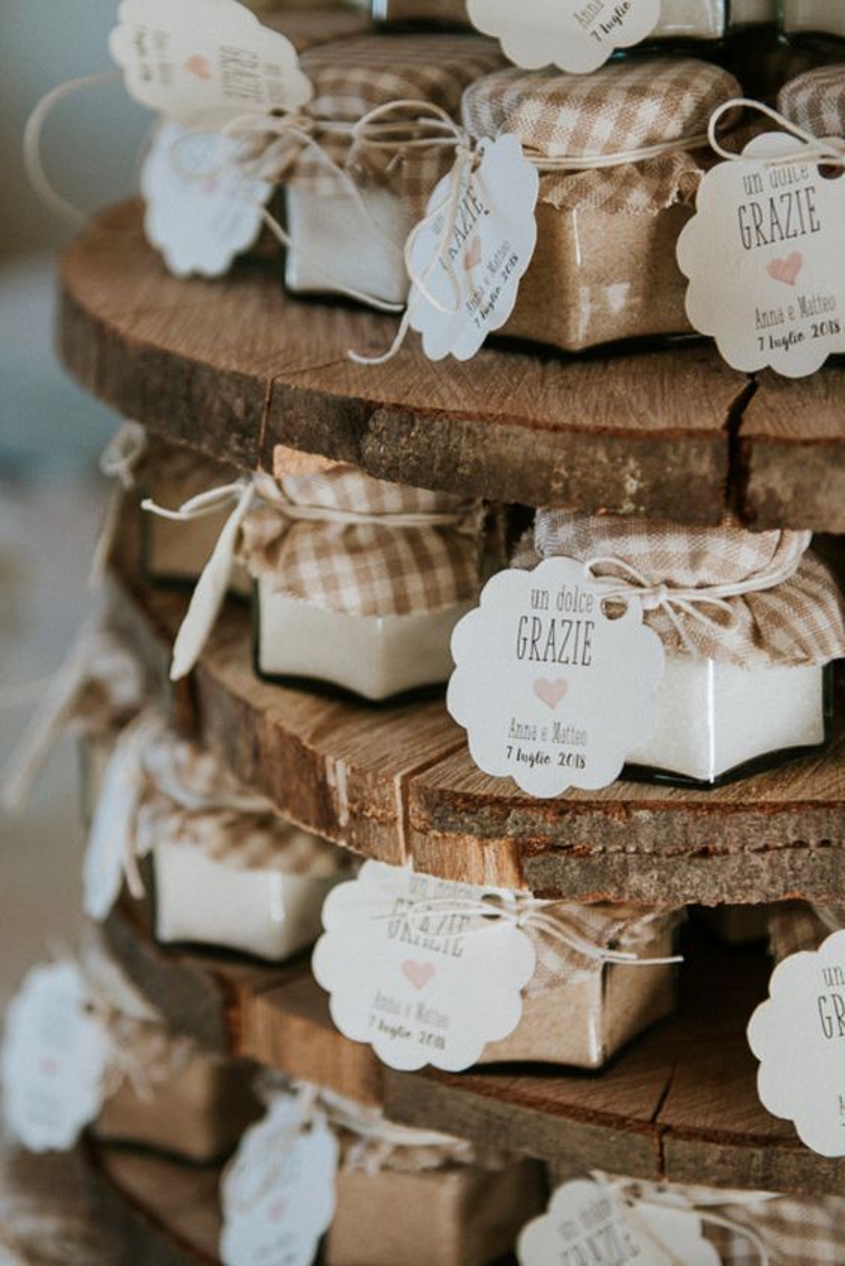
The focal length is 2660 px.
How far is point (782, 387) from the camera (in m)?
0.584
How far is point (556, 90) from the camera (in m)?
0.590
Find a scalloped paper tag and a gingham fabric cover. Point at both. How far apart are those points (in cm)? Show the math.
Scalloped paper tag: at (555, 680), depth ≈ 58.6 cm
Gingham fabric cover: at (607, 126), depth ≈ 58.1 cm
Gap in the image plane ≈ 12.2 cm
Depth gap = 58.6 - 58.1 = 0.5 cm
Distance = √(gap in the image plane² + depth gap²) = √(12.2² + 0.5²) = 12.2 cm
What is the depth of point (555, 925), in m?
0.627
